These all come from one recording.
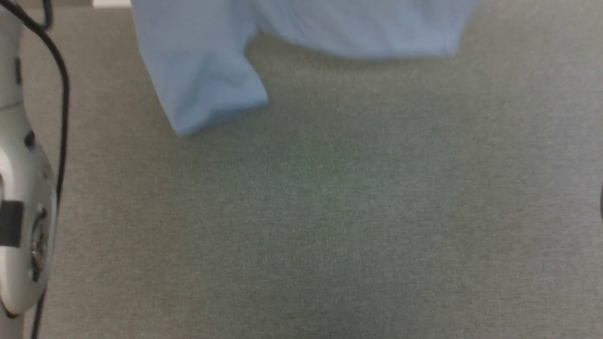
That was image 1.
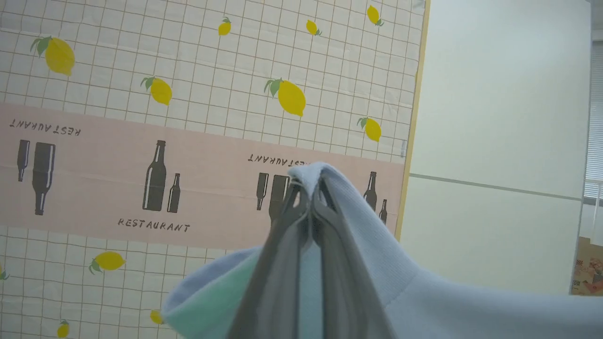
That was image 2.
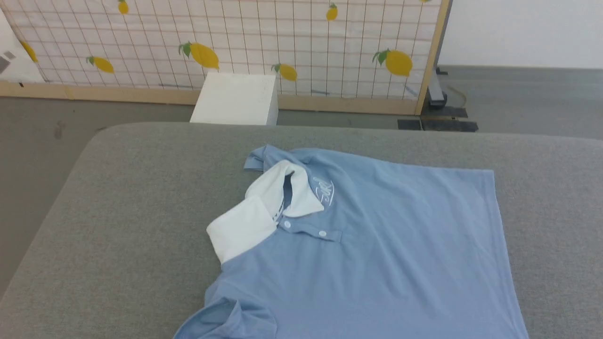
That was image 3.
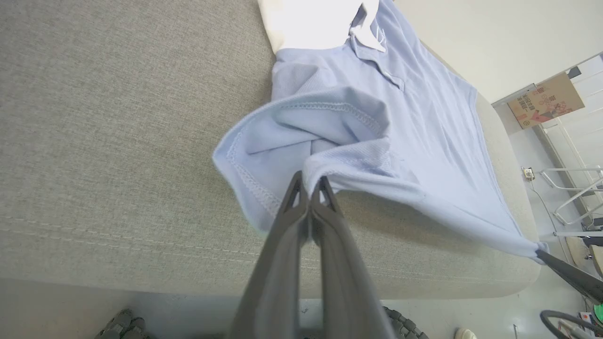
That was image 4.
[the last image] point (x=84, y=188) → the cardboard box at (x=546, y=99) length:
332.0 centimeters
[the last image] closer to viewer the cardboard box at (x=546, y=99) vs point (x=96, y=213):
Point (x=96, y=213)
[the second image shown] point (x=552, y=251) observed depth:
91.5 centimeters
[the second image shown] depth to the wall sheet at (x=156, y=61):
59.3 centimeters
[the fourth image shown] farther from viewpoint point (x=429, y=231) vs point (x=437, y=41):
Point (x=437, y=41)
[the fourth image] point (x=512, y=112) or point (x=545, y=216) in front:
Point (x=545, y=216)
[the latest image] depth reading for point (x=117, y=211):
14.8 centimeters
